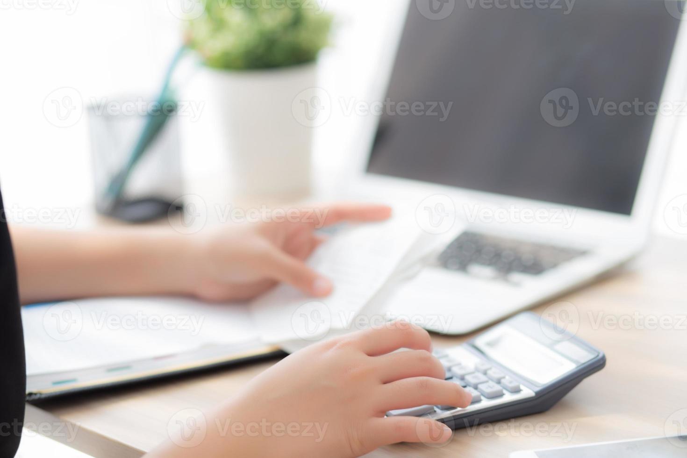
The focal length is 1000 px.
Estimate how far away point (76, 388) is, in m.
0.635
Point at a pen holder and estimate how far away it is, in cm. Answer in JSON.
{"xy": [146, 172], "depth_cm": 94.6}
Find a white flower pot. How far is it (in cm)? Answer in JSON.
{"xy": [264, 129], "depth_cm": 98.9}
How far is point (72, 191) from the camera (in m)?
1.146
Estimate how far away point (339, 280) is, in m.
0.730
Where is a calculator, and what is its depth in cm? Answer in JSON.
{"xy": [512, 371], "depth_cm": 61.9}
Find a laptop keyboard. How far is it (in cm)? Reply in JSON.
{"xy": [502, 255], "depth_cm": 79.8}
